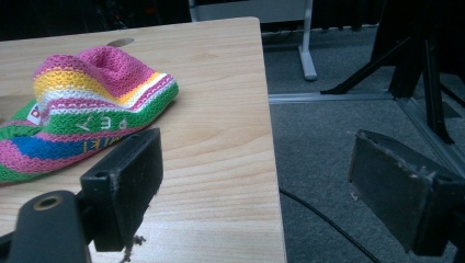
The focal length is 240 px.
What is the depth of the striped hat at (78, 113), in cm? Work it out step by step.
True size: about 7.6 cm
Edge pixels: (50, 57), (97, 150)
Size in the image = sqrt((97 - 50)^2 + (150 - 57)^2) = 104 px
Distance from the camera = focal length * true size / size in the image = 240 * 7.6 / 104 = 17.5 cm
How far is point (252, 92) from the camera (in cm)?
25.0
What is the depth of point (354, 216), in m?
0.720
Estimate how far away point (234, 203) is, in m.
0.149
